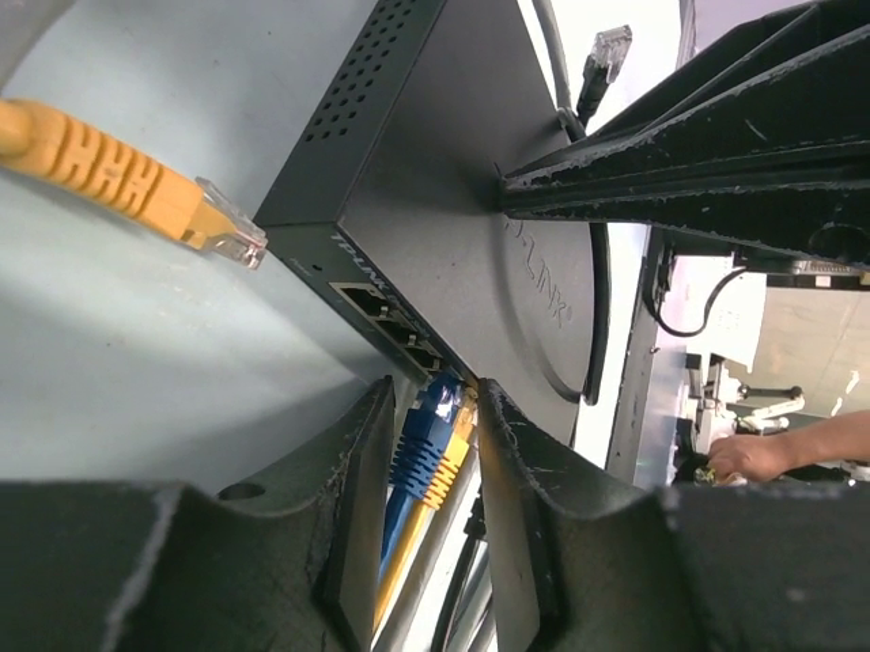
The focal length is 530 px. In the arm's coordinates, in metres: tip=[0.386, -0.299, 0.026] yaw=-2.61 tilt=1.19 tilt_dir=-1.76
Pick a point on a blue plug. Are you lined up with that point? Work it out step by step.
Blue plug: at (432, 428)
Going straight down, the gripper lands at: (432, 393)
Offset right in the image ≈ -0.002 m
Offset up in the image ≈ -0.009 m
Image right, in the arm's axes = (cos(yaw), sin(yaw)) = (cos(-2.61), sin(-2.61)) = (-0.862, -0.507)
Image up, in the arm's axes = (-sin(yaw), cos(yaw)) = (0.507, -0.862)
Move = offset right * image right + offset up * image up = -0.002 * (-0.862, -0.507) + (-0.009) * (0.507, -0.862) = (-0.003, 0.009) m
Target = tip + move = (0.386, -0.299) + (-0.003, 0.009) = (0.383, -0.290) m
Distance to move = sqrt((-0.003)^2 + 0.009^2) = 0.009 m
Lined up (within 0.02 m)? 0.009 < 0.02, so yes
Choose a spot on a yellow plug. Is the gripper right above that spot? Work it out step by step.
Yellow plug: at (445, 470)
Going straight down, the gripper lands at: (432, 393)
Offset right in the image ≈ 0.007 m
Offset up in the image ≈ -0.025 m
Image right, in the arm's axes = (cos(yaw), sin(yaw)) = (cos(-2.61), sin(-2.61)) = (-0.862, -0.507)
Image up, in the arm's axes = (-sin(yaw), cos(yaw)) = (0.507, -0.862)
Move = offset right * image right + offset up * image up = 0.007 * (-0.862, -0.507) + (-0.025) * (0.507, -0.862) = (-0.019, 0.018) m
Target = tip + move = (0.386, -0.299) + (-0.019, 0.018) = (0.367, -0.281) m
Distance to move = sqrt((-0.019)^2 + 0.018^2) = 0.026 m
Lined up (within 0.02 m)? 0.026 >= 0.02, so no
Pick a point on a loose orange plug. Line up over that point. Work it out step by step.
Loose orange plug: at (136, 184)
Going straight down, the gripper lands at: (432, 393)
Offset right in the image ≈ -0.082 m
Offset up in the image ≈ 0.047 m
Image right, in the arm's axes = (cos(yaw), sin(yaw)) = (cos(-2.61), sin(-2.61)) = (-0.862, -0.507)
Image up, in the arm's axes = (-sin(yaw), cos(yaw)) = (0.507, -0.862)
Move = offset right * image right + offset up * image up = -0.082 * (-0.862, -0.507) + 0.047 * (0.507, -0.862) = (0.095, 0.001) m
Target = tip + move = (0.386, -0.299) + (0.095, 0.001) = (0.481, -0.298) m
Distance to move = sqrt(0.095^2 + 0.001^2) = 0.095 m
Lined up already (within 0.02 m)? 0.095 >= 0.02, so no
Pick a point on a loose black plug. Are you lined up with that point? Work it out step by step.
Loose black plug: at (598, 68)
Going straight down, the gripper lands at: (432, 393)
Offset right in the image ≈ 0.078 m
Offset up in the image ≈ 0.107 m
Image right, in the arm's axes = (cos(yaw), sin(yaw)) = (cos(-2.61), sin(-2.61)) = (-0.862, -0.507)
Image up, in the arm's axes = (-sin(yaw), cos(yaw)) = (0.507, -0.862)
Move = offset right * image right + offset up * image up = 0.078 * (-0.862, -0.507) + 0.107 * (0.507, -0.862) = (-0.013, -0.132) m
Target = tip + move = (0.386, -0.299) + (-0.013, -0.132) = (0.373, -0.431) m
Distance to move = sqrt((-0.013)^2 + (-0.132)^2) = 0.133 m
Lined up (within 0.02 m)? 0.133 >= 0.02, so no
